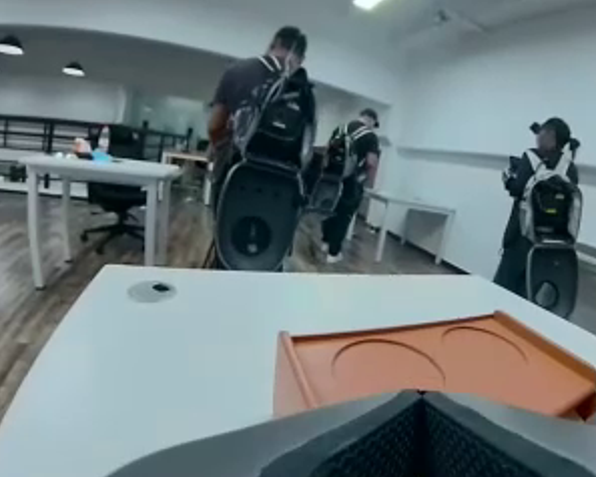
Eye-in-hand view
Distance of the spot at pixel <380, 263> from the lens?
3219 mm

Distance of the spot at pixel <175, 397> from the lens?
253 mm

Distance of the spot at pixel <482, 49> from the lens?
2783 mm

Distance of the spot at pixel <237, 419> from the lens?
235 mm

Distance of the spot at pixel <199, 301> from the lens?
424 mm

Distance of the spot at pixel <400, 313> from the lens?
439 mm

